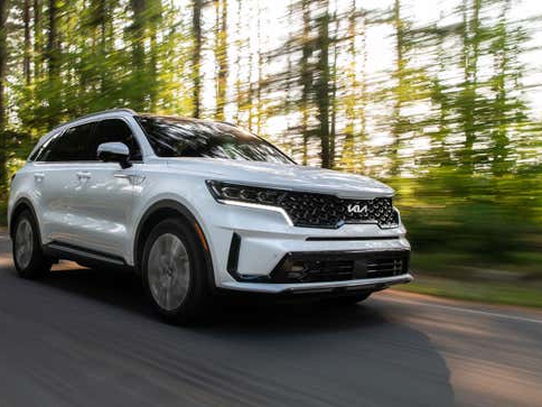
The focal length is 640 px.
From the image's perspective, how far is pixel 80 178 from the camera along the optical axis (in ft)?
19.9

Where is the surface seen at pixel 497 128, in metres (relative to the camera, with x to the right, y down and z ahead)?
(2.95, -0.98, 8.30)

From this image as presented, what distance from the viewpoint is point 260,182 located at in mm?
4253

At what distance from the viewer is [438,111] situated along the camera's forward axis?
8.92 meters

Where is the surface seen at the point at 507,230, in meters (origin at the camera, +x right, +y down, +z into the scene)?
(2.79, 0.32, 7.53)

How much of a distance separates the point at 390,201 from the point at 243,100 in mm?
8196

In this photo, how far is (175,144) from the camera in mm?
5393

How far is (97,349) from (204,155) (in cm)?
191

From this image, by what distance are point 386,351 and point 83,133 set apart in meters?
3.92

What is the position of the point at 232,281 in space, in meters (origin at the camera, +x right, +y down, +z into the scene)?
(-0.25, 0.51, 4.18)

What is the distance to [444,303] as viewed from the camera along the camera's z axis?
589cm

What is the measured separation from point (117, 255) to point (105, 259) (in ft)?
0.75

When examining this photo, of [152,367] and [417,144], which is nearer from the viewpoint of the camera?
[152,367]

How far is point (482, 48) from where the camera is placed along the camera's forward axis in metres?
8.59

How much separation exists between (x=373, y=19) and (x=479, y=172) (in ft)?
10.8

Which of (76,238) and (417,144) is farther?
(417,144)

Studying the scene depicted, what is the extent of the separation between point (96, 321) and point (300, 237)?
5.71ft

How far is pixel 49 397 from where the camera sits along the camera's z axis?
3.17 m

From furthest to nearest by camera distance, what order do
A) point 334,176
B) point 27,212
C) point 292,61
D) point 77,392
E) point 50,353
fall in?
point 292,61 → point 27,212 → point 334,176 → point 50,353 → point 77,392

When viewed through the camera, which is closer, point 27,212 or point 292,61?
point 27,212

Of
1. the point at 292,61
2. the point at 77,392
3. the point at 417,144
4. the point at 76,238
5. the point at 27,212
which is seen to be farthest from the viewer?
the point at 292,61

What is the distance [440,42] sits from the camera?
359 inches

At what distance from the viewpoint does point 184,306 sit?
4.50m
